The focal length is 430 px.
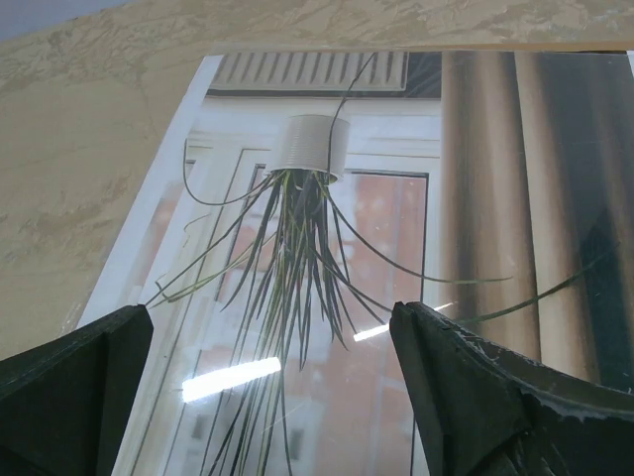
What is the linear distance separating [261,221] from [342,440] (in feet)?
0.388

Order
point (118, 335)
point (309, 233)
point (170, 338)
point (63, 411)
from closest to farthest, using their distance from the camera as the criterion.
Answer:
1. point (63, 411)
2. point (118, 335)
3. point (170, 338)
4. point (309, 233)

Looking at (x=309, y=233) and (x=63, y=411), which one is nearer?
(x=63, y=411)

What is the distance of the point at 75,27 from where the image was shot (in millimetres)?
376

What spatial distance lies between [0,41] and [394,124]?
38.2cm

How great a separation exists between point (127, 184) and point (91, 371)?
0.607 feet

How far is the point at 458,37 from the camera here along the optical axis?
1.007 feet

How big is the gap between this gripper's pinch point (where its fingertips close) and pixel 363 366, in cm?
6.1

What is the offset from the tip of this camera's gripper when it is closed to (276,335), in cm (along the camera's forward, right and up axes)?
(5.2, -0.4, -1.9)

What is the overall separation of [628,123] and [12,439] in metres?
0.304

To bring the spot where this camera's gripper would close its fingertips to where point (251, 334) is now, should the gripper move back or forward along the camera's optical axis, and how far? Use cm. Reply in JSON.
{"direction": "forward", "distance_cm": 5.3}

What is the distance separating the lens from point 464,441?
0.100m

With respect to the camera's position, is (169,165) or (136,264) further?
(169,165)

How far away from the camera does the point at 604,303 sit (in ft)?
0.628

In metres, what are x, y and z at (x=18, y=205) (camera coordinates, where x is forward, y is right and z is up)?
(0.265, -0.194, 0.021)

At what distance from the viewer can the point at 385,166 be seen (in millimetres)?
246

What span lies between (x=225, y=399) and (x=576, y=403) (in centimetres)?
15.0

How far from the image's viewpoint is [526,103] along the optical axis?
0.262 metres

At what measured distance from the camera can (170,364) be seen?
7.74 inches

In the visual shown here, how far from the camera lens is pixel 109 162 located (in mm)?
277

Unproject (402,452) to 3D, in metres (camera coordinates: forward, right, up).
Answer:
(0.167, 0.033, -0.084)

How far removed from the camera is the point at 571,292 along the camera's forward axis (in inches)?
7.71

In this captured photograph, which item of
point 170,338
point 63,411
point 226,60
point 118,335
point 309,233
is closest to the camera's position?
point 63,411

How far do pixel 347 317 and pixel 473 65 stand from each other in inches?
7.68

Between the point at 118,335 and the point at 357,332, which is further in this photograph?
the point at 357,332

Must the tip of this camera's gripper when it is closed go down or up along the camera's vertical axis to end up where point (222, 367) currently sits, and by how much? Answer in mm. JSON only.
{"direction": "down", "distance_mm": 33}

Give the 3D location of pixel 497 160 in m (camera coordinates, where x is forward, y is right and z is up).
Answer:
(0.240, 0.100, 0.043)
